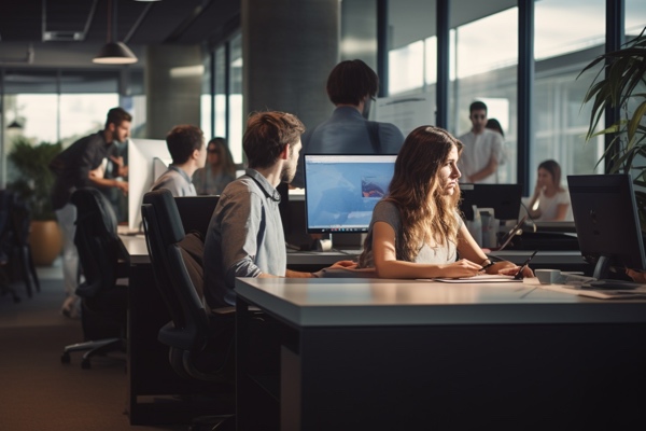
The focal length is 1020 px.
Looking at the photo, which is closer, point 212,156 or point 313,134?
point 313,134

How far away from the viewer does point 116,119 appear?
28.3 feet

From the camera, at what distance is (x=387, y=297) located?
8.20ft

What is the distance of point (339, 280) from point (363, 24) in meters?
7.76

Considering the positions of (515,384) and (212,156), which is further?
(212,156)

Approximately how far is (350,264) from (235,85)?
1244 cm

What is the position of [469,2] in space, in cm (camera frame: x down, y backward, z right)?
(-186, -888, 128)

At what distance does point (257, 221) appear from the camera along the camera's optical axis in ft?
12.5

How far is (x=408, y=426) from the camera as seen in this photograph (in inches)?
93.1

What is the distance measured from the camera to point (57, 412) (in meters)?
5.17

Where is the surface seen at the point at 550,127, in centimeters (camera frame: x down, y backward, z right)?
(-72, -834, 187)

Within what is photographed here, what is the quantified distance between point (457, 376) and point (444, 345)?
0.30 ft

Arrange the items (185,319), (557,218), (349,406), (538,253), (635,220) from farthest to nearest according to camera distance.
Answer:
(557,218), (538,253), (185,319), (635,220), (349,406)

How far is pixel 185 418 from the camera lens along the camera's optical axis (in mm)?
4895

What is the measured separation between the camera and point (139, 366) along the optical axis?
487cm

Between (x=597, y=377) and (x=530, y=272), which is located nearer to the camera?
(x=597, y=377)

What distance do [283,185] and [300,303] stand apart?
112 inches

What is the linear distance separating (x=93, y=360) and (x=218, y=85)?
10915 millimetres

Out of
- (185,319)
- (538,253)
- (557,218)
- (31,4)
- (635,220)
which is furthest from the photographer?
(31,4)

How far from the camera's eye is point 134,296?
15.8 feet

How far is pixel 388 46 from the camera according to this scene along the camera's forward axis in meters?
10.2

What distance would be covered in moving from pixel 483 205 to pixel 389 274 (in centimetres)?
201

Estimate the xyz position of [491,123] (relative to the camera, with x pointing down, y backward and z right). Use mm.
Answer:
(-792, -8758, 1450)
